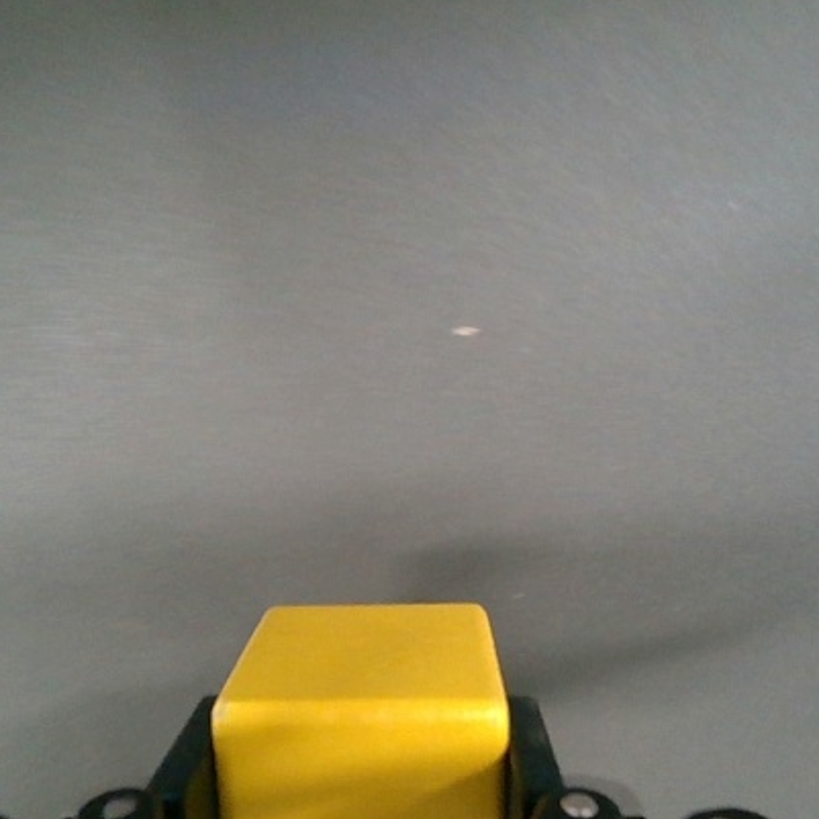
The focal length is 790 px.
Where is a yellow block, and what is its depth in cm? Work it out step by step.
Position in the image: (360, 715)
Opposite edges: (219, 780), (503, 780)
Size in pixels = 503 - 219 = 284 px
True size ≈ 4.7 cm
Distance from the camera = focal length * true size / size in pixels = 790 * 4.7 / 284 = 13.1 cm
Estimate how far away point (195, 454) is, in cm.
21.0
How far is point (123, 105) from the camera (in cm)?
19.5
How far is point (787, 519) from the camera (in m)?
0.21
